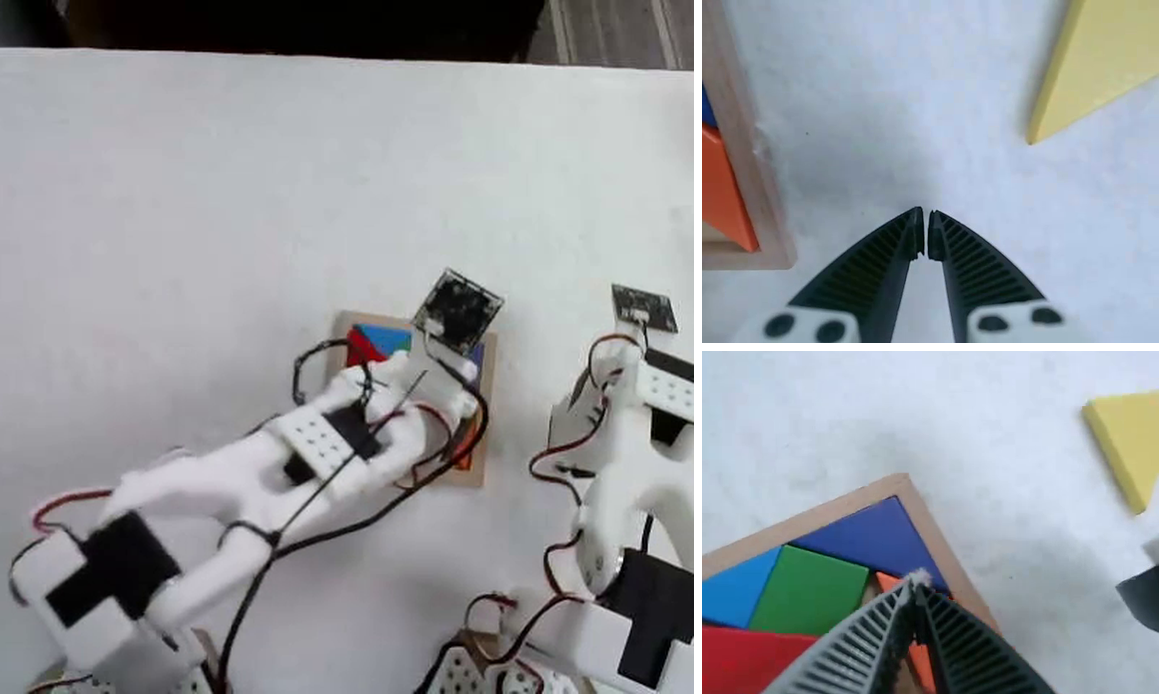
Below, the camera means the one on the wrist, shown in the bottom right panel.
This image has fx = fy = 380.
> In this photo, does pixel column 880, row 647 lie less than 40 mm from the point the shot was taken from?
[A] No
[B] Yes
A
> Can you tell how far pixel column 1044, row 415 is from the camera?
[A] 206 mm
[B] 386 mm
A
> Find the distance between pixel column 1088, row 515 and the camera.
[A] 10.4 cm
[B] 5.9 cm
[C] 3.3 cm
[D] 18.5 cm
D
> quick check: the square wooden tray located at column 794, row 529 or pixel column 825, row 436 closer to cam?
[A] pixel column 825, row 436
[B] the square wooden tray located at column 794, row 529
B
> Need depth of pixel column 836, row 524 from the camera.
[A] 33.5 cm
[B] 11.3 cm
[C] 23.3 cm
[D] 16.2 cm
D
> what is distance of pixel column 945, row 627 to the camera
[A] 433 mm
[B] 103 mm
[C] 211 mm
B
